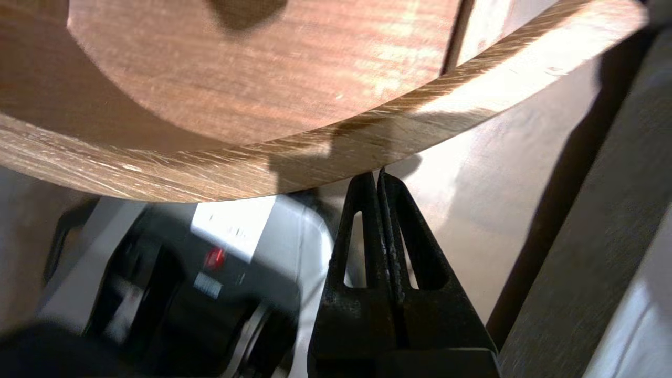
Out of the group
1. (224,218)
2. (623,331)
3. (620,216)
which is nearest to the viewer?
(623,331)

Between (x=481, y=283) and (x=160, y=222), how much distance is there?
589 millimetres

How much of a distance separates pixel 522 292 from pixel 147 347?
0.688m

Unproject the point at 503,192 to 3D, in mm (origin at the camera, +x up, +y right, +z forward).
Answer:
(-4, 319, 644)

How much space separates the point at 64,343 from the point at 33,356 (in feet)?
0.074

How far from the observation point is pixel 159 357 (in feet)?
1.842

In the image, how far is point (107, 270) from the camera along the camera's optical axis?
531 millimetres

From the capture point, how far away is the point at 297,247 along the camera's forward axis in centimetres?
46.6

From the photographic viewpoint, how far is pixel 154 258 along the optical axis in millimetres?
546

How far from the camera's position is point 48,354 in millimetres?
294

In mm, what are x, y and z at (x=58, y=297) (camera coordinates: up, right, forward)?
(-174, -454, 548)

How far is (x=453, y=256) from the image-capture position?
67.5cm

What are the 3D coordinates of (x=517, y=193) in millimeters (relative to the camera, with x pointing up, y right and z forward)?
(-6, 344, 639)

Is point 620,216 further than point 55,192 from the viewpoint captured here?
No

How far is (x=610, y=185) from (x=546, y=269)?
0.155m

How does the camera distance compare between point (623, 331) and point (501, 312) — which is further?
point (501, 312)

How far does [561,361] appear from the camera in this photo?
0.395 metres

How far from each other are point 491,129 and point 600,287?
0.347 m

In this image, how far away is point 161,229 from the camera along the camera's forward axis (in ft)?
1.674

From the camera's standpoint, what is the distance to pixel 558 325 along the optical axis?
0.429m

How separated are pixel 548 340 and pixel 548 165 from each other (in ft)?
1.078

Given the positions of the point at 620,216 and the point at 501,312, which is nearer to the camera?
the point at 620,216

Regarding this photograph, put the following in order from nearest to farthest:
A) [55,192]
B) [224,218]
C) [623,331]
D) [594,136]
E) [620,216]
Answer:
1. [623,331]
2. [620,216]
3. [224,218]
4. [594,136]
5. [55,192]
